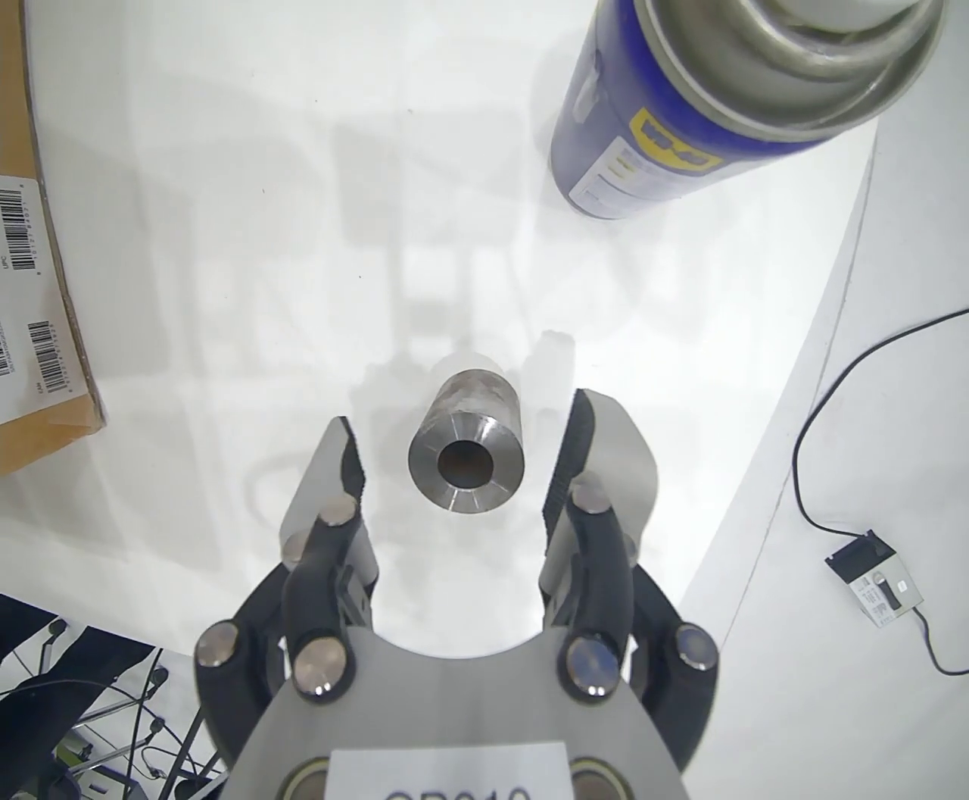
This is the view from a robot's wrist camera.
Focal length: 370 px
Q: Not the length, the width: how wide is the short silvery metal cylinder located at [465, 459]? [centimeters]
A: around 3.7 centimeters
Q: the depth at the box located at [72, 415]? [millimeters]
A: around 168 millimeters
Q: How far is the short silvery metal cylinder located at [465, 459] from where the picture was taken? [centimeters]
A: around 12.5 centimeters
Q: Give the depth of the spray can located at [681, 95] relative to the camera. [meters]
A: around 0.044 meters
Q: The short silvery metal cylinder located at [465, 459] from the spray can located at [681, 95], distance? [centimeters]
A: around 10.5 centimeters
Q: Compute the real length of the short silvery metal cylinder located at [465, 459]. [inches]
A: around 2.2 inches
